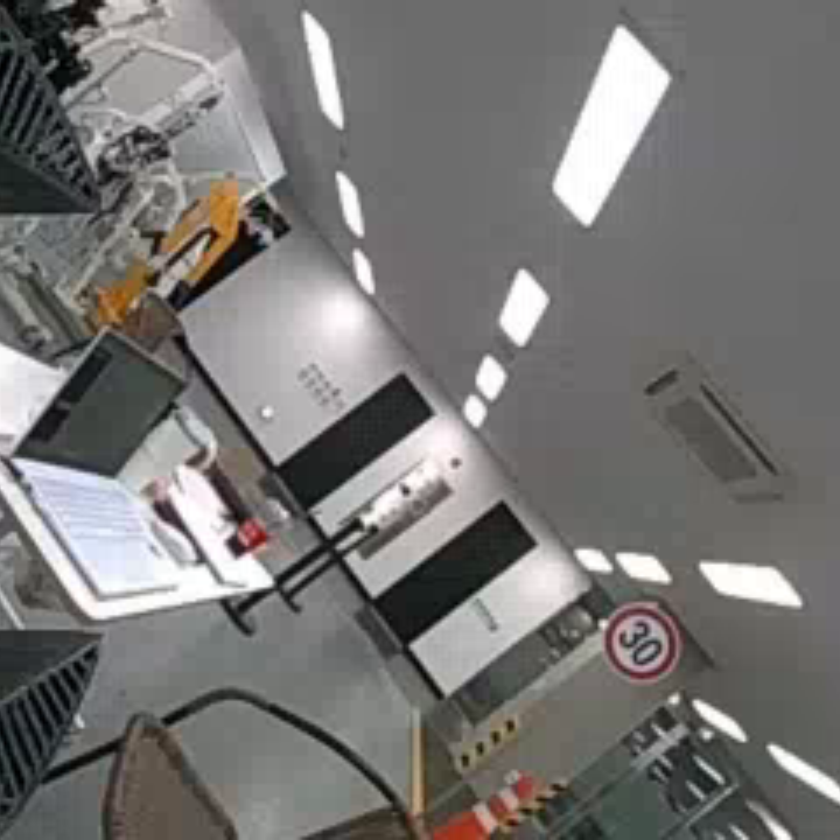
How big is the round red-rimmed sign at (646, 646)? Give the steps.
Real size ≈ 47.8 cm
Edge pixels: (614, 614), (671, 671)
Size in pixels = √((671 − 614)² + (671 − 614)²) = 81 px
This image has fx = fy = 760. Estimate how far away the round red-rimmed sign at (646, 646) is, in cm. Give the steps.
Depth = focal length × real size / size in pixels = 760 × 47.8 / 81 = 448.5 cm
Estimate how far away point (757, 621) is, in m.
5.523
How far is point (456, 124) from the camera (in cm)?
451.4
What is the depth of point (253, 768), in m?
3.357
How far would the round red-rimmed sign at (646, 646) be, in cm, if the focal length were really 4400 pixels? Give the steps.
Depth = focal length × real size / size in pixels = 4400 × 47.8 / 81 = 2596.5 cm
